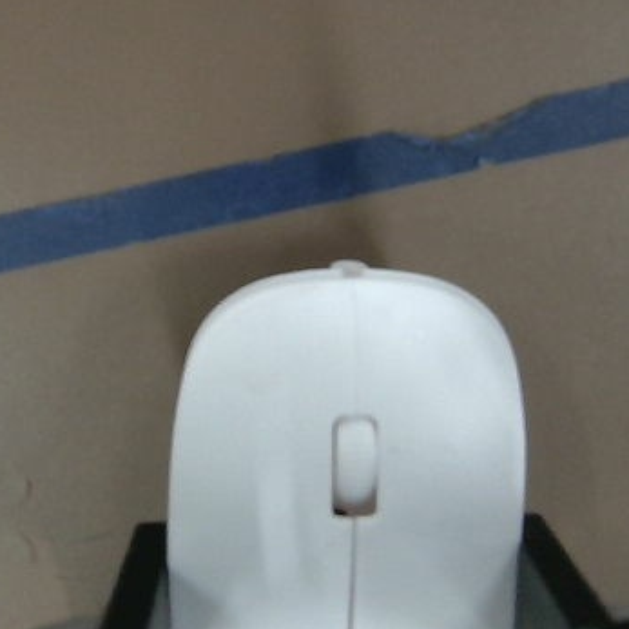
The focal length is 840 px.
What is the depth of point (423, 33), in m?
0.137
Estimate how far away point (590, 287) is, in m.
0.153
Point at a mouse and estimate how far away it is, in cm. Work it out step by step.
Position in the image: (348, 452)
Opposite edges: (171, 476), (524, 476)
Size in the image = 524 − 171 = 353 px
Actual size ≈ 6.0 cm
Distance from the camera = focal length × actual size ÷ size in the image = 840 × 6.0 ÷ 353 = 14.3 cm
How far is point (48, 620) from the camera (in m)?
0.168
